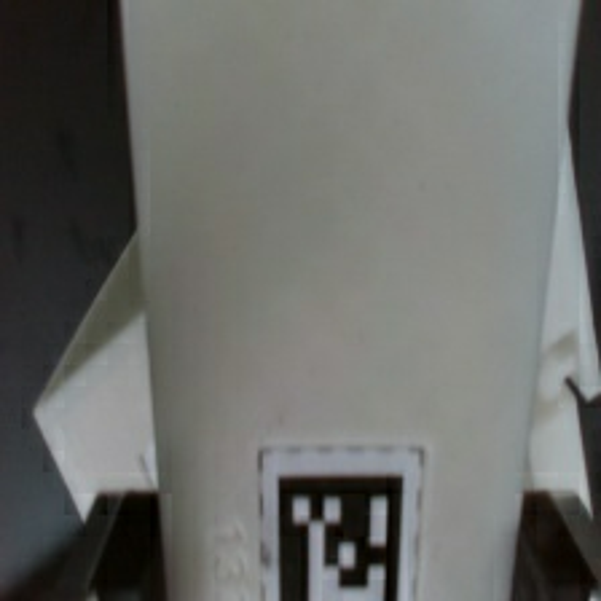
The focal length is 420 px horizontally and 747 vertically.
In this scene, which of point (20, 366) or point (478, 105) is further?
point (20, 366)

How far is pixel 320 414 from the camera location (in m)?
0.064

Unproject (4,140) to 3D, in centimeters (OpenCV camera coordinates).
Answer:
(-15.2, -4.4, 21.5)

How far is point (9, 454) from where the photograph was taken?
0.824 feet

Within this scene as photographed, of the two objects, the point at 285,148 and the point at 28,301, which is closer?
the point at 285,148

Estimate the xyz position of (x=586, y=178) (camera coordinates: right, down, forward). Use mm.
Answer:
(153, -36, 232)

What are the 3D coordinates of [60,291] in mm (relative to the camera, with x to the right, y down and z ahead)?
(-133, -1, 232)

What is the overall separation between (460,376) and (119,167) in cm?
20.1

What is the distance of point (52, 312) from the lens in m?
0.235

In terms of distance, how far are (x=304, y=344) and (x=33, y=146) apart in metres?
0.212

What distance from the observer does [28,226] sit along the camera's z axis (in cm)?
22.4

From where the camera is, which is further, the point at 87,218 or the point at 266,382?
the point at 87,218

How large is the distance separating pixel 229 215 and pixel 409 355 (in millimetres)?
29

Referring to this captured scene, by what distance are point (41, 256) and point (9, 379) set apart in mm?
49

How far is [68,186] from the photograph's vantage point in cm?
22.1

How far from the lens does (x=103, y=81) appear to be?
211mm

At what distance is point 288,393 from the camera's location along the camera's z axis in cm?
6.3

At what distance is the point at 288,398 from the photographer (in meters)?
0.064

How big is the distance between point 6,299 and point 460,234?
0.252 metres

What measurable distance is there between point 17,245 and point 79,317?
37 millimetres

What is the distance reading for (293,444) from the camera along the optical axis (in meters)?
0.065
